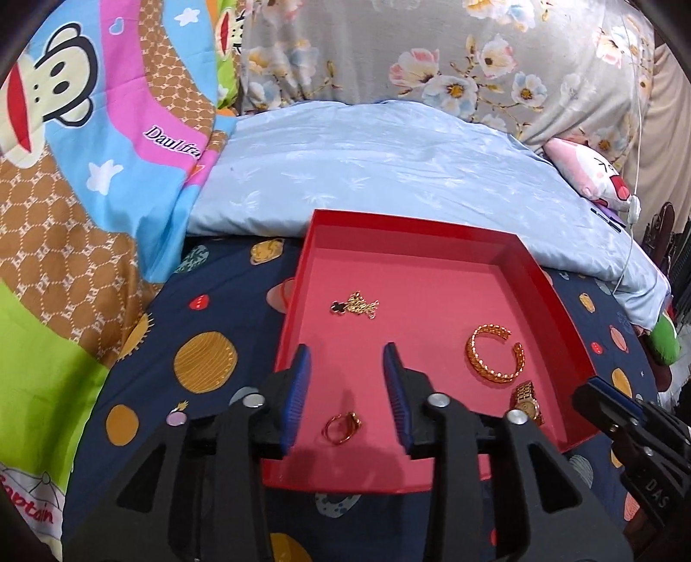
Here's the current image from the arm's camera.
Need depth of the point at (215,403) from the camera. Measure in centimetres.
15.9 cm.
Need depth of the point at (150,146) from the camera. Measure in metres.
0.284 m.
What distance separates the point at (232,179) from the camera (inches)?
13.0 in.
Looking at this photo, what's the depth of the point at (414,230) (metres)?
0.273 m.
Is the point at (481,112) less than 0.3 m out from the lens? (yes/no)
No.
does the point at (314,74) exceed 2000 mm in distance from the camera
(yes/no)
No.
